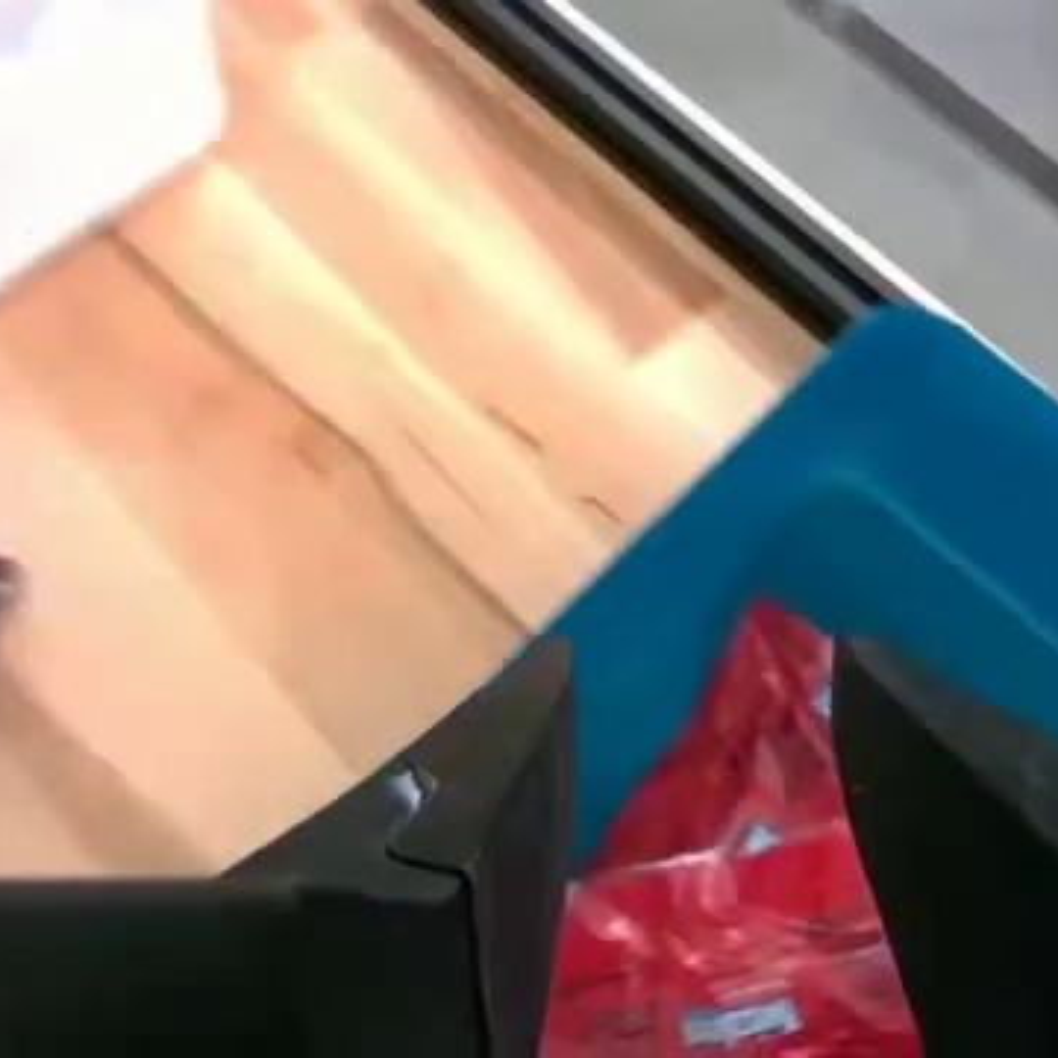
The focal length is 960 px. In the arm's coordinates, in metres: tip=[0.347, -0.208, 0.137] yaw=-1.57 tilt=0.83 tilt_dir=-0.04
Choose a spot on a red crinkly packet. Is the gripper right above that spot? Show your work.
Red crinkly packet: pixel (718, 886)
Going straight down, the gripper lands at: (657, 849)
Gap right in the picture ≈ 0.014 m
Gap up in the picture ≈ -0.008 m
Picture right, in the arm's axes = (cos(yaw), sin(yaw)) = (cos(-1.57), sin(-1.57)) = (0.001, -1.000)
Picture up, in the arm's axes = (-sin(yaw), cos(yaw)) = (1.000, 0.001)
Move = gap right * picture right + gap up * picture up = 0.014 * (0.001, -1.000) + (-0.008) * (1.000, 0.001) = (-0.008, -0.014) m
Target = tip + move = (0.347, -0.208) + (-0.008, -0.014) = (0.339, -0.222) m
Distance to move = sqrt((-0.008)^2 + (-0.014)^2) = 0.016 m
Lined up (within 0.02 m)? 0.016 < 0.02, so yes
